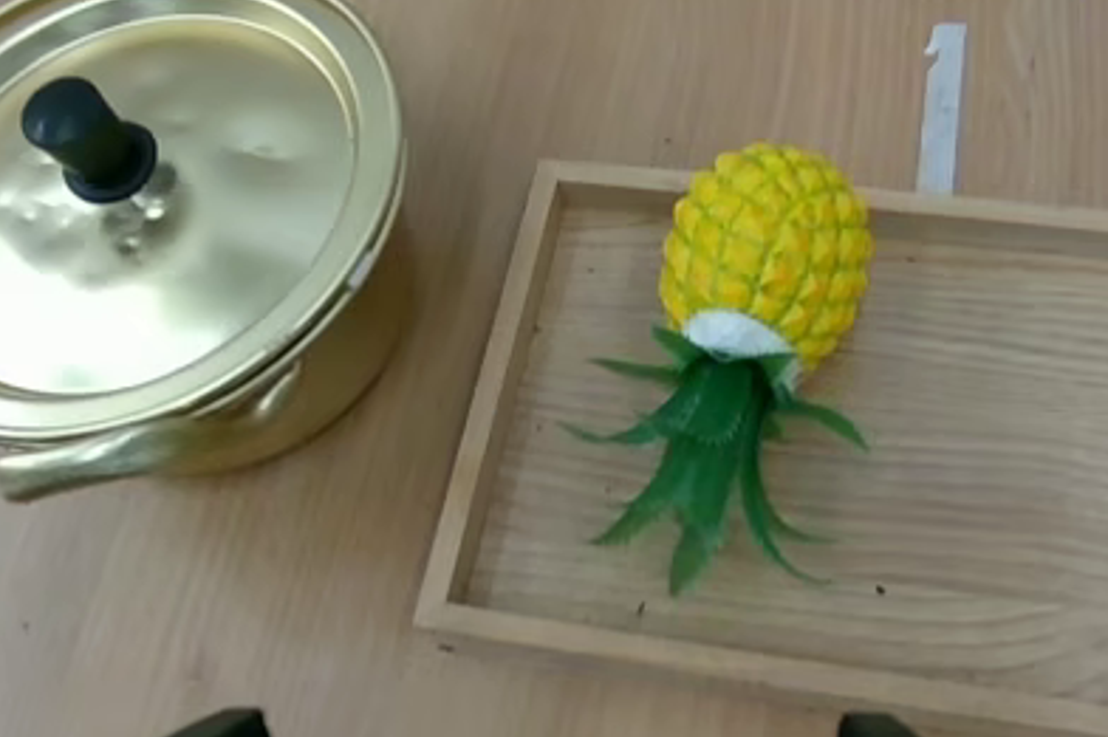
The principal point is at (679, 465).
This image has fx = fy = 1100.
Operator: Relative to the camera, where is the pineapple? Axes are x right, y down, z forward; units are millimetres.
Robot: 24, -59, 293
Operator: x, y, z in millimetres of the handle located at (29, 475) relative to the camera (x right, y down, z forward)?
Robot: -156, 2, 262
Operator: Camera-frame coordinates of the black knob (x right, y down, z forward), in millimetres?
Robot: -158, -86, 298
